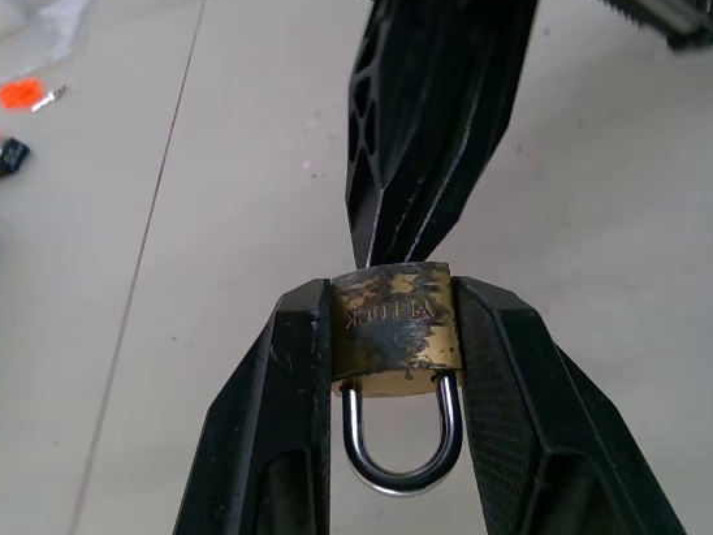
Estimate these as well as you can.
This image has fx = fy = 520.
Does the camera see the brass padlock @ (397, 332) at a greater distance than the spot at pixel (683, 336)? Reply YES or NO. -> NO
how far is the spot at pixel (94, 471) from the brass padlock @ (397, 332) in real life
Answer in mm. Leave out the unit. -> 188
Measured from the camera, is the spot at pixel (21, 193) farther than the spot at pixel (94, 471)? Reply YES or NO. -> YES
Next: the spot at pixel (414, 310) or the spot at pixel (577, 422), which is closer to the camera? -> spot at pixel (577, 422)
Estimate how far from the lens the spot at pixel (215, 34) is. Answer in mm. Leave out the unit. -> 409
